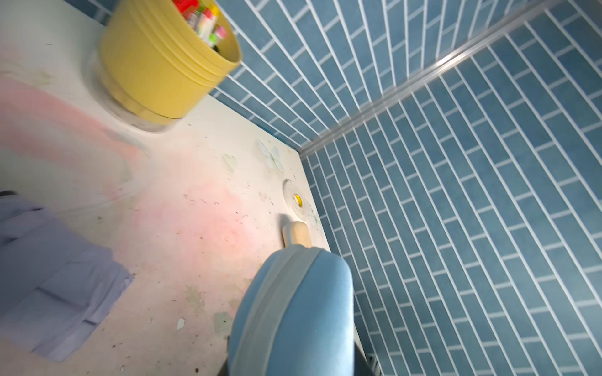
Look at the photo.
<question>How far back from the lens is the surface at (x=541, y=180)? Reply in plain English.</question>
<answer>From the viewpoint of this photo, the surface at (x=541, y=180) is 53.1 centimeters away.</answer>
<question>Checking: how far is the surface at (x=541, y=180) from the lilac umbrella near (x=49, y=286)? Reply in plain English.</question>
<answer>Measured point to point, the surface at (x=541, y=180) and the lilac umbrella near (x=49, y=286) are 88.8 centimeters apart.</answer>
<question>For the surface at (x=396, y=129) and the surface at (x=297, y=40), how much farther from the camera is the first? Reply in plain English.</question>
<answer>The depth of the surface at (x=396, y=129) minus the depth of the surface at (x=297, y=40) comes out to 26.2 centimeters.</answer>
<question>What's farther from the viewpoint: the lilac umbrella near (x=49, y=286) or the surface at (x=431, y=60)? Reply in plain English.</question>
<answer>Of the lilac umbrella near (x=49, y=286) and the surface at (x=431, y=60), the one with the larger depth is the surface at (x=431, y=60).</answer>
<question>For the surface at (x=372, y=330) and the surface at (x=271, y=41), which is farther from the camera? Reply in plain English.</question>
<answer>Comparing the surface at (x=271, y=41) and the surface at (x=372, y=330), the more distant object is the surface at (x=372, y=330).</answer>
<question>Estimate depth: the surface at (x=68, y=195). Reply in plain English.</question>
<answer>The surface at (x=68, y=195) appears at a camera distance of 20.3 centimeters.</answer>
